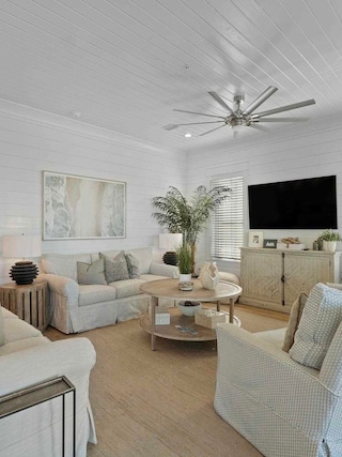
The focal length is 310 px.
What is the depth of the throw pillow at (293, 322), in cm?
182.3
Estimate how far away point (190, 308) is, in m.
3.73
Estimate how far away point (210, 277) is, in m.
3.49
